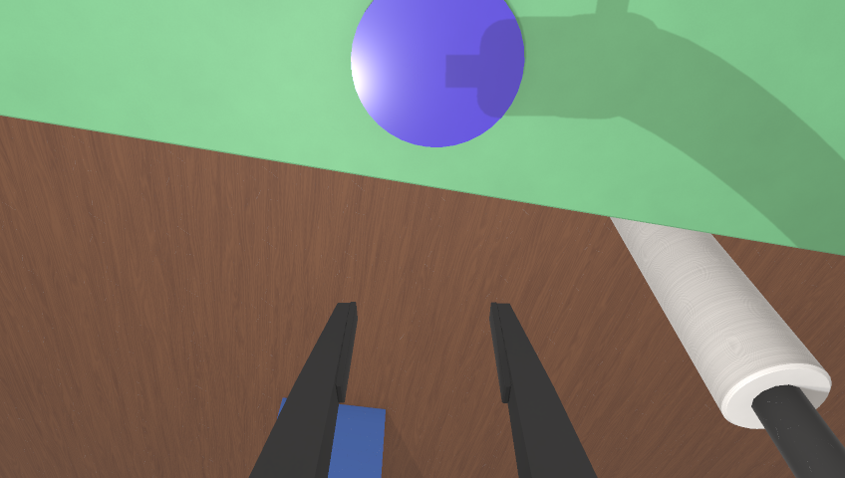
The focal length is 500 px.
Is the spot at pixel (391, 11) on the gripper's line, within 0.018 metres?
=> No.
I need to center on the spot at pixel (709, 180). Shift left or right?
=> Right!
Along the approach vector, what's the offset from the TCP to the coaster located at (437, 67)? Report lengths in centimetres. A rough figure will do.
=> Around 20 centimetres forward.
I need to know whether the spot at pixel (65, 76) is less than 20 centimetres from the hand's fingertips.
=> No.
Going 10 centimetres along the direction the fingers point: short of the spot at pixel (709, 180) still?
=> Yes.
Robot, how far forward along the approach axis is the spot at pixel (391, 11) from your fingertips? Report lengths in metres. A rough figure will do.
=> The spot at pixel (391, 11) is 0.20 metres ahead.
